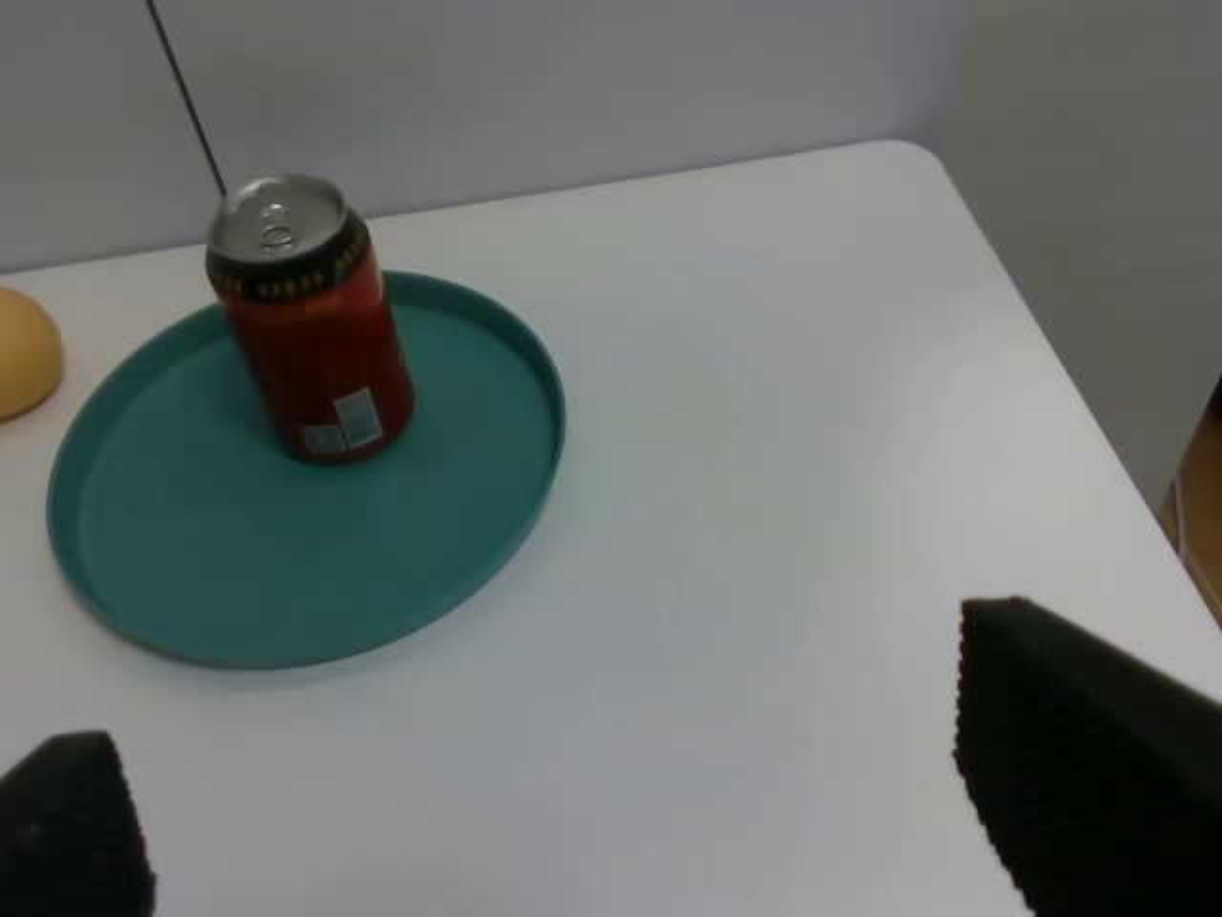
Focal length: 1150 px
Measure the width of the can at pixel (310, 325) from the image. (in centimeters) I'd put it at 5.9 cm.
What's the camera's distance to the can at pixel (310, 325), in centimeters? 42.9 cm or so.
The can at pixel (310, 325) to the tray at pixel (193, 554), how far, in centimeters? Estimated: 10.8 cm.
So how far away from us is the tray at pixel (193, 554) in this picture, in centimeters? About 46.1 cm from the camera.
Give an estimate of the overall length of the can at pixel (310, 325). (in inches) I make the can at pixel (310, 325) about 4.6 in.
